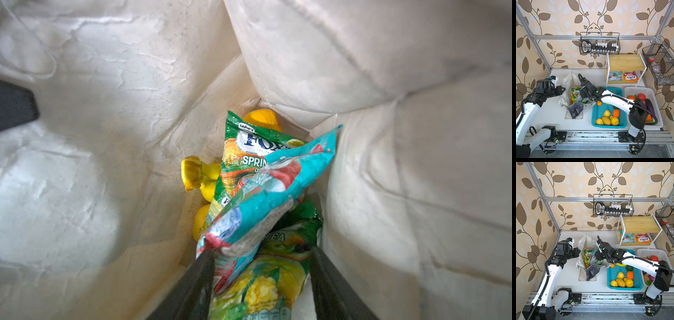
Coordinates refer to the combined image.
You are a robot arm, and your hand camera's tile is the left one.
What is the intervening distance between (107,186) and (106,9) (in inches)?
4.30

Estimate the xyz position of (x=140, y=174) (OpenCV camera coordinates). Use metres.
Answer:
(-0.120, 0.017, 0.176)

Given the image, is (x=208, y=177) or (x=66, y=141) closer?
(x=66, y=141)

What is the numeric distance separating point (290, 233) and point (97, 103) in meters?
0.180

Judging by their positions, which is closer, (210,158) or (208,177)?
(208,177)

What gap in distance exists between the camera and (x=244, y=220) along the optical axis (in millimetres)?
118

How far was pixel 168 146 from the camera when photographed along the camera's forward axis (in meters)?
0.199

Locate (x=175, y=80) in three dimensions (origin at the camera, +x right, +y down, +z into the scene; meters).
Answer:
(-0.071, -0.058, 0.146)

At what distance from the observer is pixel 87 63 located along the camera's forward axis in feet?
0.343

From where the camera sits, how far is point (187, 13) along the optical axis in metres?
0.112

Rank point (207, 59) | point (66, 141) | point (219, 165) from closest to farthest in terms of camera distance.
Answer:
point (66, 141)
point (207, 59)
point (219, 165)

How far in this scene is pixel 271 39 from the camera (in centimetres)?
7.3

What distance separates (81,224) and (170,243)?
124 mm

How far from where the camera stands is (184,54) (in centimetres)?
13.3

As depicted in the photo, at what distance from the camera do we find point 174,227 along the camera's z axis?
9.19 inches

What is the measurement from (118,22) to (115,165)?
0.324ft

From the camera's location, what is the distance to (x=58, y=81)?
0.100 meters

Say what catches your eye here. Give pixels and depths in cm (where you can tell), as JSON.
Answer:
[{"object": "green packet", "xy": [250, 149], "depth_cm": 21.9}, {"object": "light blue packet", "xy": [266, 199]}, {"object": "yellow-green packet", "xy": [266, 285], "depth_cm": 12.3}]
